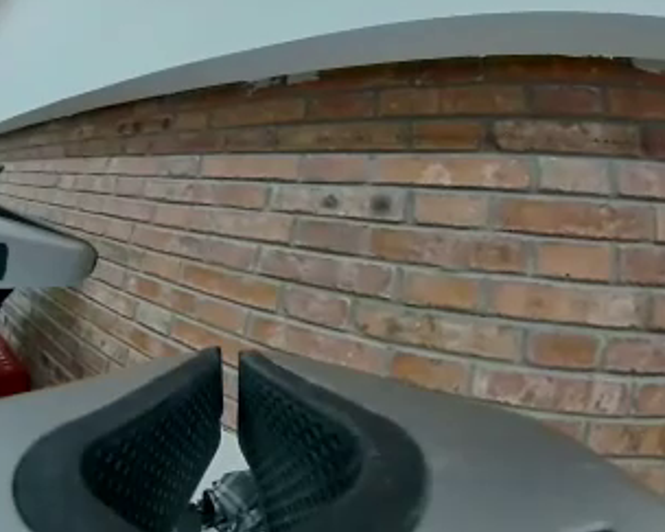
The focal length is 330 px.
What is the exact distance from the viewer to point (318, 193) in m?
0.58

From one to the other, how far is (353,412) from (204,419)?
0.05 m

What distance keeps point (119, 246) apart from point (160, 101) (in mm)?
422

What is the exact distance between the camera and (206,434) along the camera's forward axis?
0.10 m

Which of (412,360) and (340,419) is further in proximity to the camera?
(412,360)

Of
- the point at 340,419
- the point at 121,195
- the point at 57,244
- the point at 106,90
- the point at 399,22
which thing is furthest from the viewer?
the point at 121,195

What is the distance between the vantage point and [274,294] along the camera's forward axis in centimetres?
60.4

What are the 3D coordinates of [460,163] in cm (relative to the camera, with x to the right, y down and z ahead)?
(20.7, -15.2, 51.6)

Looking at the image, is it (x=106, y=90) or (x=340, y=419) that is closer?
(x=340, y=419)

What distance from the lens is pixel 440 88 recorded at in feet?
1.71

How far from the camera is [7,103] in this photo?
88.2 cm

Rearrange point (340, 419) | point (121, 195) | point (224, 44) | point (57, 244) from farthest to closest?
point (121, 195) > point (224, 44) > point (57, 244) > point (340, 419)

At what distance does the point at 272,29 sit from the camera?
1.492 ft

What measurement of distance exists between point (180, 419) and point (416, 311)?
1.568 ft

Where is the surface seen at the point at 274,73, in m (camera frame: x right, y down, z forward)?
(-0.096, -0.367, 0.557)

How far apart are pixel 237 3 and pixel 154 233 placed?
0.56 m

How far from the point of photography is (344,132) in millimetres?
573

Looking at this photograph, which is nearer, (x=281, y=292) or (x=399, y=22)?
(x=399, y=22)

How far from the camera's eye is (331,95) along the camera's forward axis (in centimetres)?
58.0

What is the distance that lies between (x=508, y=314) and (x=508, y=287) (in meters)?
0.04

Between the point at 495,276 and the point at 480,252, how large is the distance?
0.134 feet

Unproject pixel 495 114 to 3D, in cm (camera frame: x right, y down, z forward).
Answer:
(27.4, -22.3, 49.8)

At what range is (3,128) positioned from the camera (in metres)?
0.99
